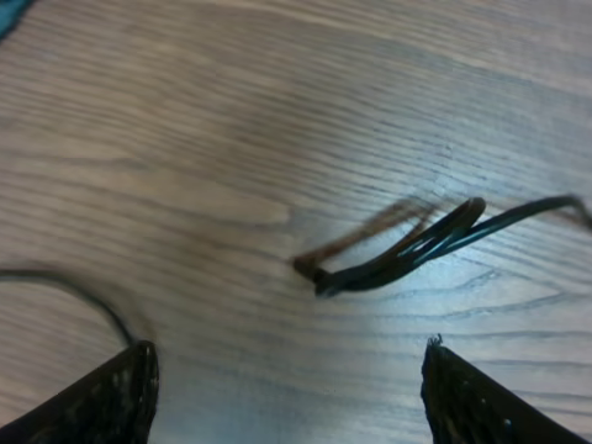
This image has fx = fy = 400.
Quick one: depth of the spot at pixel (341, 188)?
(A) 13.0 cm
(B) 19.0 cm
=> (B)
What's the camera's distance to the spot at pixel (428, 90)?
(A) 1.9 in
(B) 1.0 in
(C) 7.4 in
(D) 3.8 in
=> (C)
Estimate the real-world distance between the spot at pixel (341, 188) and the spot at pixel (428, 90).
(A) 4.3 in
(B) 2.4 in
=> (B)
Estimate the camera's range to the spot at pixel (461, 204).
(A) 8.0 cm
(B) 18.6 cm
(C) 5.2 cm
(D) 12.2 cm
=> (B)
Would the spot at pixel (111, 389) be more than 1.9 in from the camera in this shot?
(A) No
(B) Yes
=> (B)
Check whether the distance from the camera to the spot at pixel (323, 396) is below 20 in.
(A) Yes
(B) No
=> (A)
